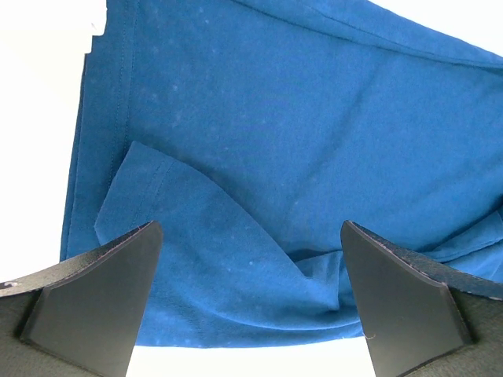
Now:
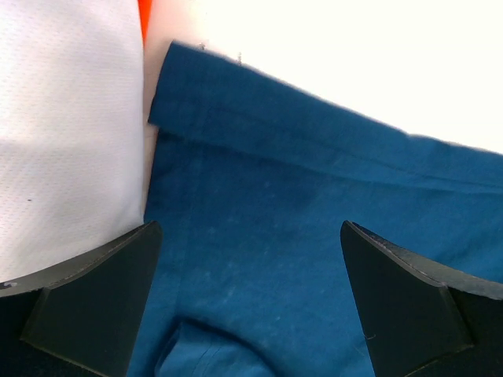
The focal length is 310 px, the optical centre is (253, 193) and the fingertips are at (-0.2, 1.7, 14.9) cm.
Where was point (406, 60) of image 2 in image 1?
out of view
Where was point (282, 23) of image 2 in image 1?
out of view
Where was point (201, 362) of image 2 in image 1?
[156, 178]
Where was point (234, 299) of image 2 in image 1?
[183, 124]
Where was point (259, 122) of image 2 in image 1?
out of view
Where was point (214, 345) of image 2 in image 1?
[167, 162]
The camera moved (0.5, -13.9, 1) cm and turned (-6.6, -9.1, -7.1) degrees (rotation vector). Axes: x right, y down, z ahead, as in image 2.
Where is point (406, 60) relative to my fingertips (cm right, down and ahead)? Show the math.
Match in image 1: out of view, so can't triangulate
Depth by eye ≈ 16.9 cm
Right of the camera ≈ 8.5 cm
Down from the camera ≈ -7.4 cm
Offset = (right, down, depth) − fingertips = (8.5, -7.4, 16.9) − (-0.2, 1.7, 14.9) = (8.7, -9.1, 2.0) cm
If I closed now, would that point be between the fingertips? no
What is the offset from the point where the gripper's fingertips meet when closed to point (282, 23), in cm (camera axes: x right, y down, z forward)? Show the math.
Match in image 1: out of view, so can't triangulate
Depth by eye ≈ 15.3 cm
Right of the camera = (x − centre x) × depth / focal length = (282 − 253) × 15.3 / 310 = 1.4 cm
Down from the camera = (y − centre y) × depth / focal length = (23 − 193) × 15.3 / 310 = -8.4 cm
Offset = (right, down, depth) − fingertips = (1.4, -8.4, 15.3) − (-0.2, 1.7, 14.9) = (1.6, -10.1, 0.4) cm
If I closed now, would that point be between the fingertips? no
